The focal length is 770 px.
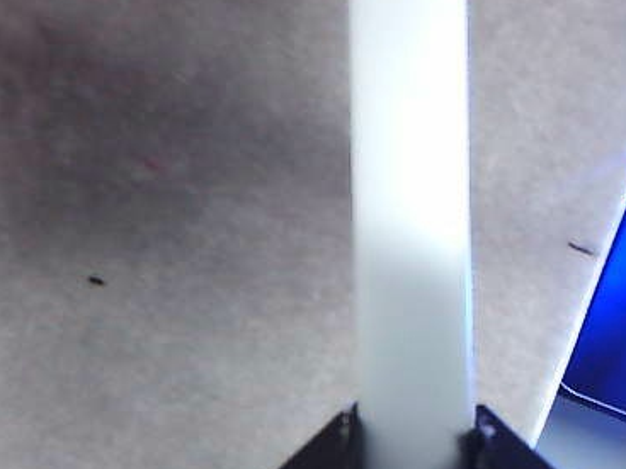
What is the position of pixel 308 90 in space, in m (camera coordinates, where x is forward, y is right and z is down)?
(0.248, -0.001, -0.045)

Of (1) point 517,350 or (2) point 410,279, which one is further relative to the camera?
(1) point 517,350

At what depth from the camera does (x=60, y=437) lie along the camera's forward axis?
27.1 cm

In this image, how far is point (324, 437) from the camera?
0.12 m

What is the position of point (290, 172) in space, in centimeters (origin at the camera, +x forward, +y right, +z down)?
(25.1, -0.7, -2.0)

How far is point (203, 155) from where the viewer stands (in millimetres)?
256

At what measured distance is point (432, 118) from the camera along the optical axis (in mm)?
111

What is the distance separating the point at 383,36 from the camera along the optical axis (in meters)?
0.11

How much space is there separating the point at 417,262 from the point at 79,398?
190 mm

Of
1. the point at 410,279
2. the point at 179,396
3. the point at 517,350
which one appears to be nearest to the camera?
the point at 410,279

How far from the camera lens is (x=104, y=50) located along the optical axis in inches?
10.20

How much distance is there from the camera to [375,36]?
11.3cm

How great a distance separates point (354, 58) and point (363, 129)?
11 mm

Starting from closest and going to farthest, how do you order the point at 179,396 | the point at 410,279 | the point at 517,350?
1. the point at 410,279
2. the point at 517,350
3. the point at 179,396

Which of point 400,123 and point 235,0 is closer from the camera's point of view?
point 400,123

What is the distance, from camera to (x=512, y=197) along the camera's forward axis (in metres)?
0.24

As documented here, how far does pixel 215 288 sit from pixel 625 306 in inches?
25.98

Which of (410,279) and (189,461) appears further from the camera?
(189,461)

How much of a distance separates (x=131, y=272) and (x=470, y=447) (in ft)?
0.56

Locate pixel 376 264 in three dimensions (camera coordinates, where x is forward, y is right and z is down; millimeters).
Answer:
(112, 9, 4)

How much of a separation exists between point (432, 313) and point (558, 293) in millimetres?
143

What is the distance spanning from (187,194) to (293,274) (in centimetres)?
4.2

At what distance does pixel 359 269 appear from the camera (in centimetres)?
11.4
